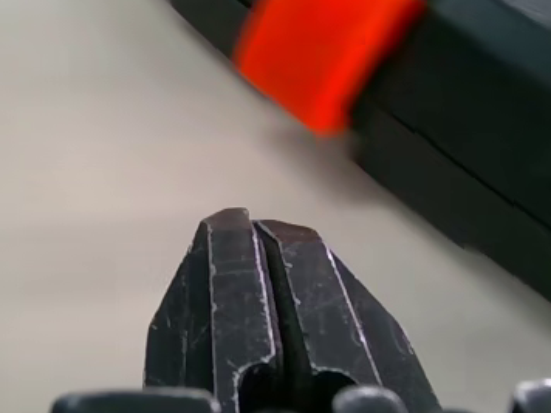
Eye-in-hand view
The distance from the camera to point (x=314, y=28) is 5.6in.
The distance from the camera to point (x=383, y=259) is 6.7in.
The estimated depth of point (x=488, y=65) from the camera is 5.1in.
The distance from the camera to point (x=307, y=211) is 6.8in.
The camera sees point (x=403, y=141) at a depth of 6.0in.
The image puts point (x=485, y=220) at a depth of 6.0in.
Point (x=444, y=36) is at a depth of 5.1in.
